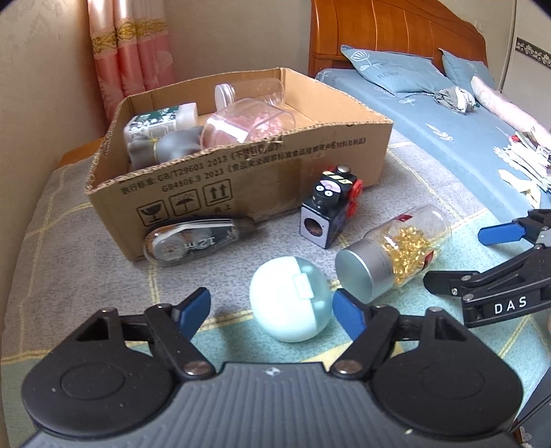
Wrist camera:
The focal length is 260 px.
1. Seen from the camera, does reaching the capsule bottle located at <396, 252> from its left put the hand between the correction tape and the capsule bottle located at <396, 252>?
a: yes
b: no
a
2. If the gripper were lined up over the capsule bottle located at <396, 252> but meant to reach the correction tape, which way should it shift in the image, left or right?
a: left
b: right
a
